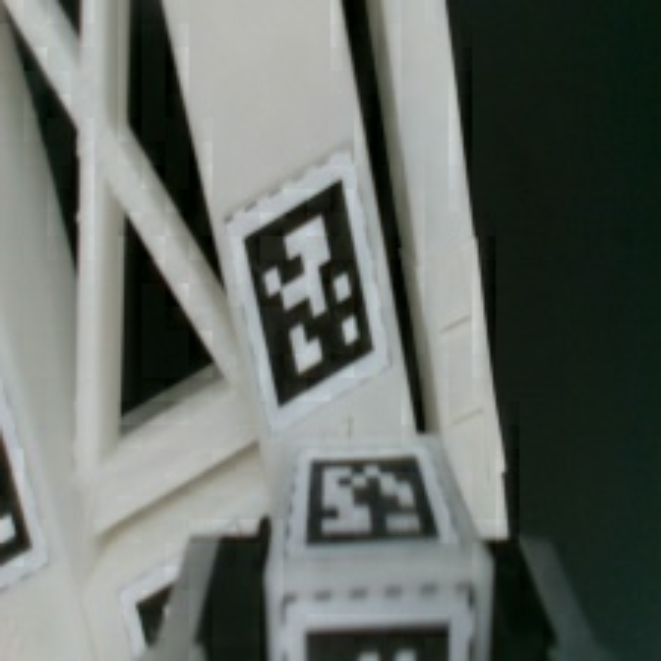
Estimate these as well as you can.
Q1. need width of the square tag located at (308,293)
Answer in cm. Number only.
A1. 2.7

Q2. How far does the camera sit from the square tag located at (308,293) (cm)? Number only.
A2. 9.7

